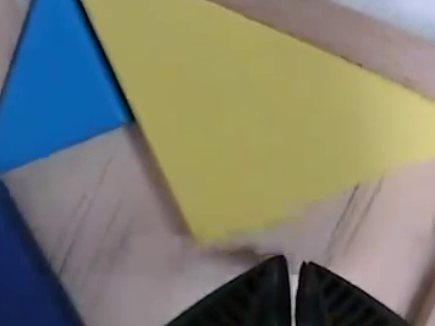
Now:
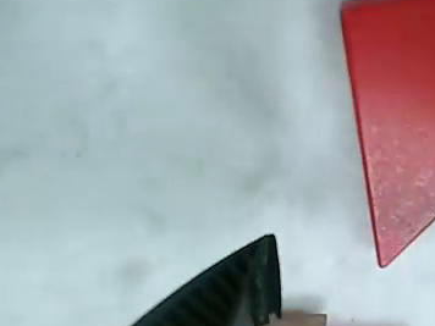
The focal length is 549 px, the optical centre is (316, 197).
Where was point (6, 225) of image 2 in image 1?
out of view
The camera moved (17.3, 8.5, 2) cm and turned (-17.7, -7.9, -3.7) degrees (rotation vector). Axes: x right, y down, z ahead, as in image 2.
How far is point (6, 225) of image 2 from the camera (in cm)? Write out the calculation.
Match in image 1: out of view, so can't triangulate
Depth by eye ≈ 15.9 cm
